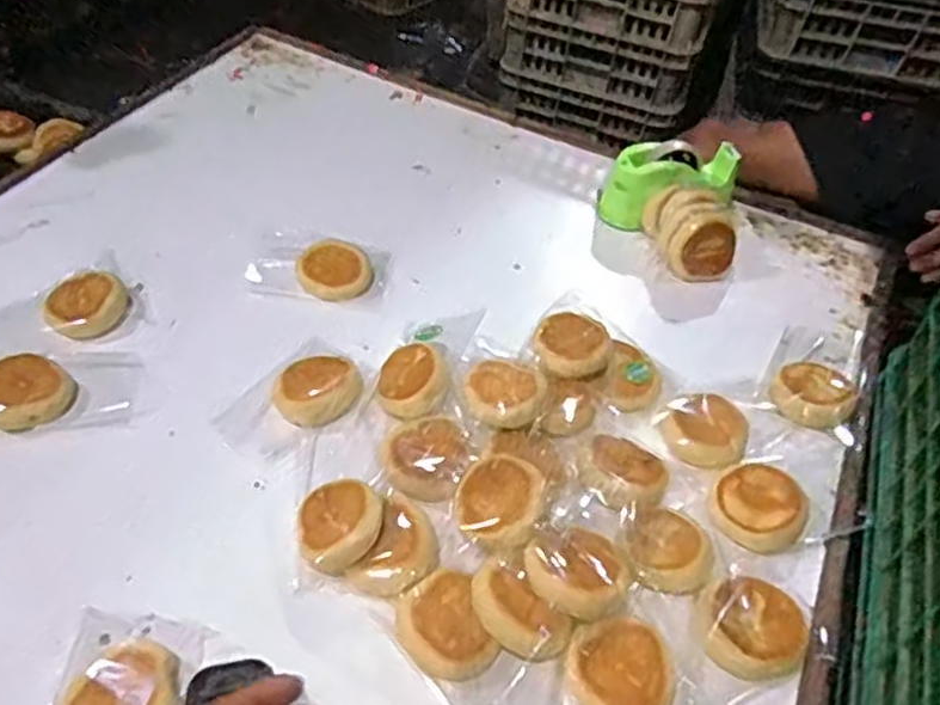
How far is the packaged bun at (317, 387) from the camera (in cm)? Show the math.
Opposite edges: (271, 391), (362, 391)
Physical size ≈ 10.7 cm
Apparent size = 362 - 271 = 91 px
Focal length ≈ 760 px
Depth = focal length × physical size / apparent size = 760 × 10.7 / 91 = 89.4 cm
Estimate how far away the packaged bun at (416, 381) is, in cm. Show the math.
Opposite edges: (411, 343), (411, 419)
Physical size ≈ 9.2 cm
Apparent size = 419 - 343 = 76 px
Depth = focal length × physical size / apparent size = 760 × 9.2 / 76 = 92.0 cm
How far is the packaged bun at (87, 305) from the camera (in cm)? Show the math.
Opposite edges: (42, 304), (131, 304)
Physical size ≈ 11.5 cm
Apparent size = 131 - 42 = 89 px
Depth = focal length × physical size / apparent size = 760 × 11.5 / 89 = 98.2 cm
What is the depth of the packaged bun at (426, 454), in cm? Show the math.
Opposite edges: (381, 459), (469, 459)
Physical size ≈ 9.8 cm
Apparent size = 469 - 381 = 88 px
Depth = focal length × physical size / apparent size = 760 × 9.8 / 88 = 84.6 cm
